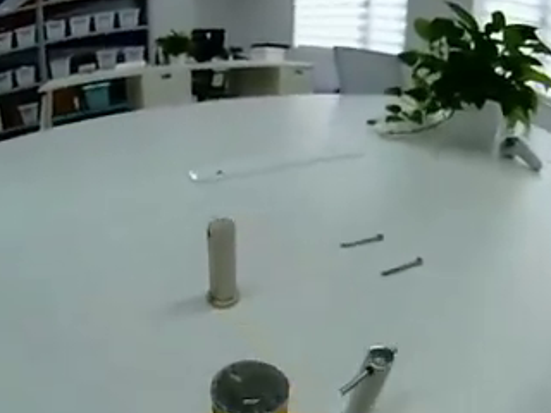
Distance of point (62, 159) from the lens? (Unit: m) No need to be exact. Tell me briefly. Along the camera's viewing axis, point (62, 159) is 0.58 m out.
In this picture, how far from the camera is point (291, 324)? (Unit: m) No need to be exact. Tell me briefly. The range from the camera to point (291, 324) is 0.25 m.
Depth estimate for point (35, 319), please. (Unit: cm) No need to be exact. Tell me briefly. The distance between the lens and point (35, 319) is 23 cm.
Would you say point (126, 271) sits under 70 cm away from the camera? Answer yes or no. Yes.
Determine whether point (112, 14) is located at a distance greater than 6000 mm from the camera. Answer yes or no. No.
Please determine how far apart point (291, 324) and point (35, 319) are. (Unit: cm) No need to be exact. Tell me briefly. Straight-line distance, point (291, 324) to point (35, 319): 20 cm.
